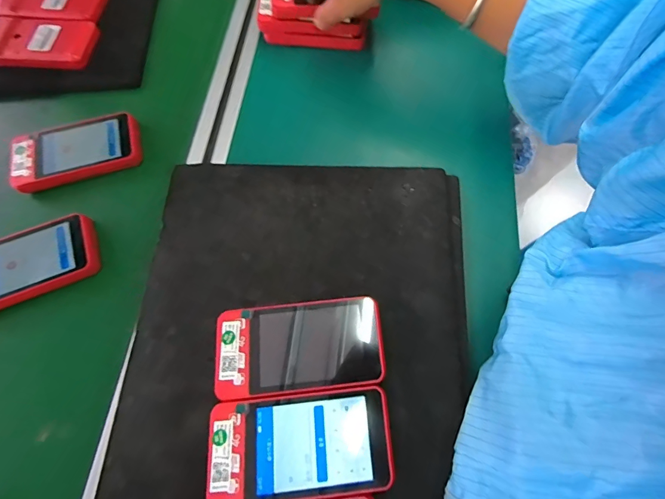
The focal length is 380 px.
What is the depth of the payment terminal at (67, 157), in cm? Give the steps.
Edge pixels: (8, 169), (141, 137)
Actual span ≈ 14.1 cm
Apparent span = √((141 - 8)² + (169 - 137)²) = 137 px
Distance from the camera = focal length · actual span / apparent span = 380 · 14.1 / 137 = 39.1 cm
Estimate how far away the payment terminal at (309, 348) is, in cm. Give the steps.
Edge pixels: (214, 359), (382, 340)
Actual span ≈ 12.5 cm
Apparent span = √((382 - 214)² + (359 - 340)²) = 169 px
Distance from the camera = focal length · actual span / apparent span = 380 · 12.5 / 169 = 28.1 cm
